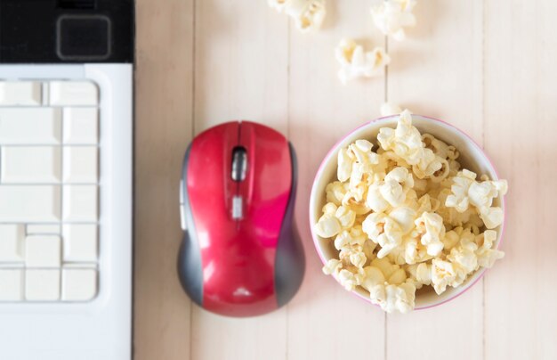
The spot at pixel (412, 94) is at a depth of 56 cm.
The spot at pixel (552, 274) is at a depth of 56 cm.
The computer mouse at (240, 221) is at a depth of 51 cm.
